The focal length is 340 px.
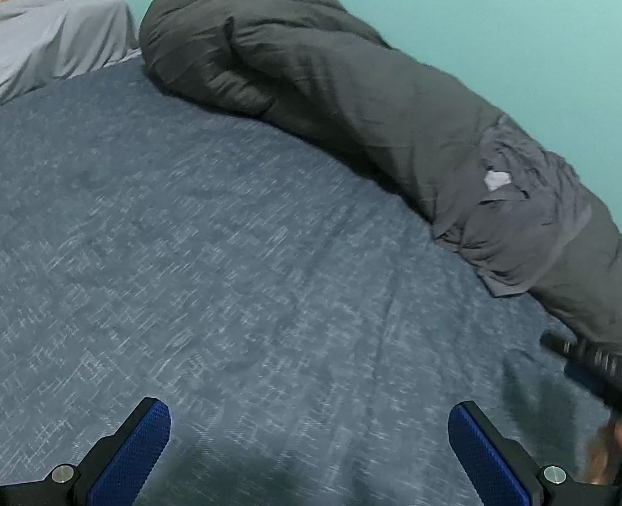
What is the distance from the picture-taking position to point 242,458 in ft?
0.61

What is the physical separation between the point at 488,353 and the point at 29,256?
1.521 feet

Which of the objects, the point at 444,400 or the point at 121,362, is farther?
the point at 444,400

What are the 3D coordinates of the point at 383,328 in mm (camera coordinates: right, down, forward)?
(66, 67, 300)

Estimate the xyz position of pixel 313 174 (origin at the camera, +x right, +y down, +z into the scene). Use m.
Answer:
(0.004, -0.102, 0.435)

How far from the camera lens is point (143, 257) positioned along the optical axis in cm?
26.9

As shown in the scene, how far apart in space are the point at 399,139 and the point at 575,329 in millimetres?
388

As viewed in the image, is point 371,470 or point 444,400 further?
point 444,400

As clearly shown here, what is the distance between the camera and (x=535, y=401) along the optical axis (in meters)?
0.30

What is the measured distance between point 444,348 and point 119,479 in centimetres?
30.4

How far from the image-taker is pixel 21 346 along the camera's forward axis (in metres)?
0.17

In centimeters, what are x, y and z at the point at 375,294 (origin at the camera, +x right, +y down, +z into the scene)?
(6.2, 4.0, 32.5)

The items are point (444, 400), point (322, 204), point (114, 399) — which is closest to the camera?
point (114, 399)

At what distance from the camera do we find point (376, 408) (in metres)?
0.24

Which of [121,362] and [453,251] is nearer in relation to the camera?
[121,362]

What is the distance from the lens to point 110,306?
22.7cm

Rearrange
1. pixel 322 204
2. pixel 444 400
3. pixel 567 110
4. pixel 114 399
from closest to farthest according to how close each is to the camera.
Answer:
1. pixel 114 399
2. pixel 444 400
3. pixel 322 204
4. pixel 567 110

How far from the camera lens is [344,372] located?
0.26 m

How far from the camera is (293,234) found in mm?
347

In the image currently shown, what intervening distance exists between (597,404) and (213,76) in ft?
2.44

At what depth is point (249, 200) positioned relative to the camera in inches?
14.25

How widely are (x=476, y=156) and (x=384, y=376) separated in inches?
12.69

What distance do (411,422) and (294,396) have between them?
3.89 inches
